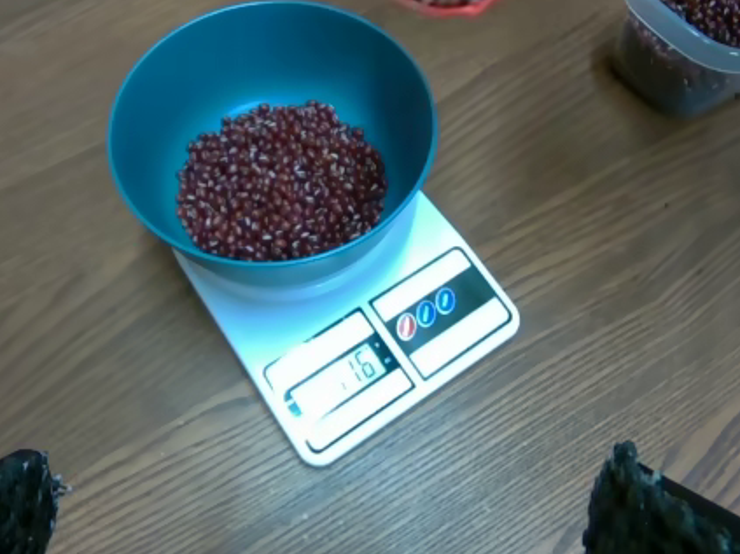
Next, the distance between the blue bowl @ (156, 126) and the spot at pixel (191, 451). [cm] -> 18.6 centimetres
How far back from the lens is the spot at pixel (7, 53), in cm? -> 43.6 centimetres
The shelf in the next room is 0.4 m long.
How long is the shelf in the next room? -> The shelf is 0.4 m long.
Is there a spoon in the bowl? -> No, there is no spoon in the bowl.
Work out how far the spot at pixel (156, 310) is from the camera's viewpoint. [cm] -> 35.0 centimetres
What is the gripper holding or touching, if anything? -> Nothing
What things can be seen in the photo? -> Bowl of dark red beans, digital scale, plastic tub, part of a red object, wooden table, gripper fingers
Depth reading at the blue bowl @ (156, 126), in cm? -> 31.7 centimetres
